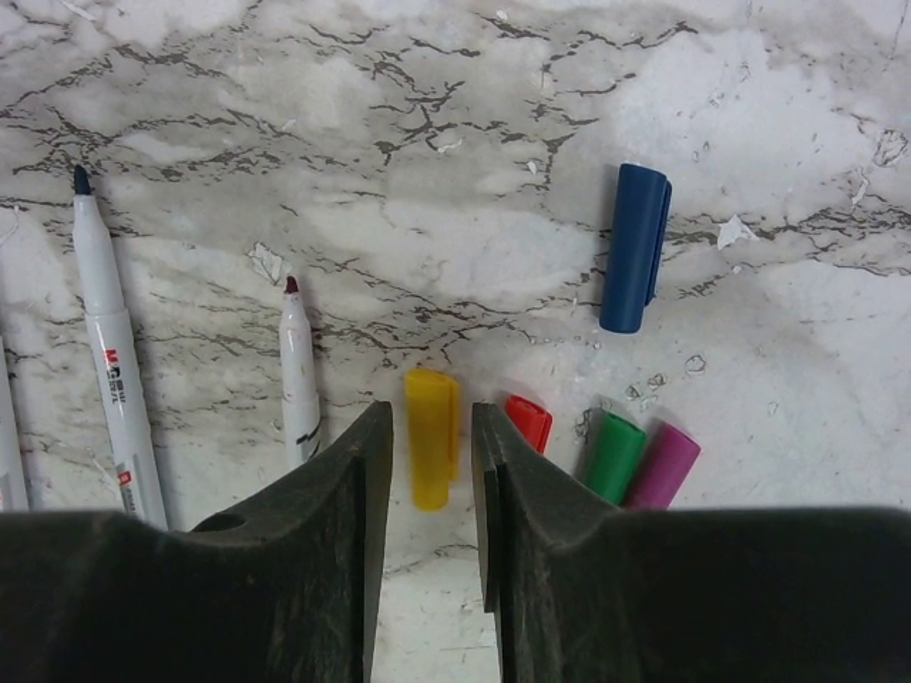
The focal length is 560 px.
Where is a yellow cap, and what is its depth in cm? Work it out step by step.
Pixel: (432, 392)
Edges: (409, 439), (457, 439)
Span in the image = 457 − 409 = 48 px
True span ≈ 1.4 cm
Depth = focal length × true span ÷ span in the image = 560 × 1.4 ÷ 48 = 16.3 cm
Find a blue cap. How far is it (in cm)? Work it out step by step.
Pixel: (644, 188)
Edges: (624, 332), (647, 168)
Span in the image = √((647 − 624)² + (332 − 168)²) = 166 px
True span ≈ 4.1 cm
Depth = focal length × true span ÷ span in the image = 560 × 4.1 ÷ 166 = 13.8 cm
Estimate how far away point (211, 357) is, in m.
0.15
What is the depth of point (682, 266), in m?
0.15
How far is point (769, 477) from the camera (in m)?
0.17
